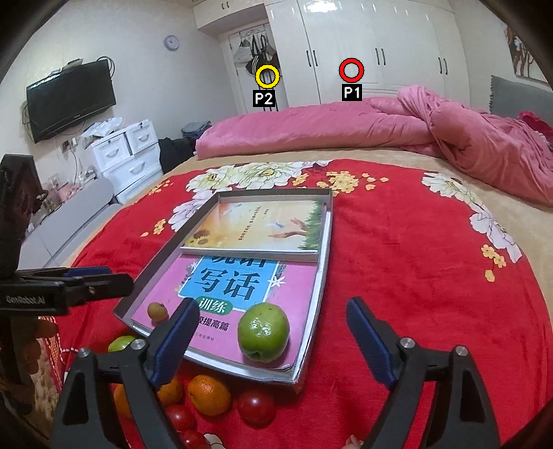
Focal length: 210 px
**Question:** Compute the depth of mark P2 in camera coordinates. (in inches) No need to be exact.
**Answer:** 99 in.

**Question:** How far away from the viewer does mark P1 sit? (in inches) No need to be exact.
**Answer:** 67 in.

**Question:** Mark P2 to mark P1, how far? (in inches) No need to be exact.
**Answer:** 55 in.

